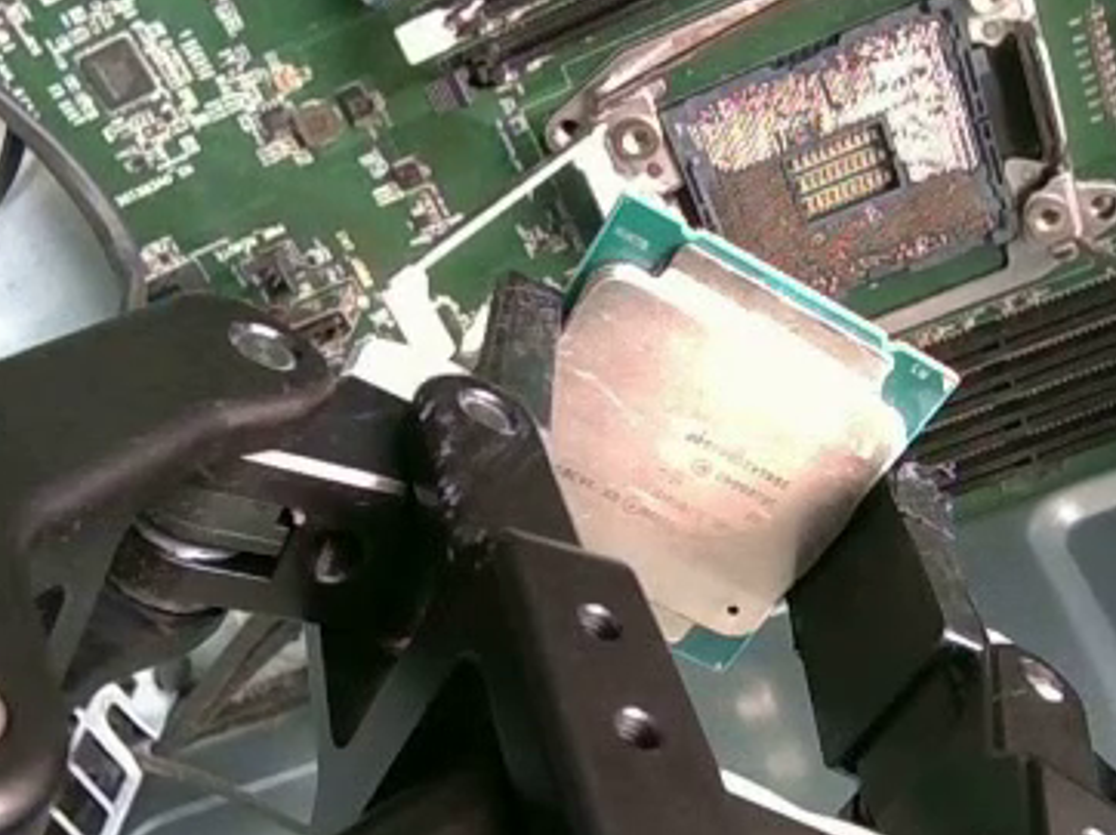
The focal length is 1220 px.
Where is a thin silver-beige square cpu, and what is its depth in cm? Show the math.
Location: (732, 426)
Edge pixels: (552, 357), (842, 526)
Span in pixels = sqrt((842 - 552)**2 + (526 - 357)**2) = 336 px
True span ~ 4.0 cm
Depth = focal length * true span / span in pixels = 1220 * 4.0 / 336 = 14.5 cm
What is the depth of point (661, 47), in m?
0.228
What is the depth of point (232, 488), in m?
0.106
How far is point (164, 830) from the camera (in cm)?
31.9
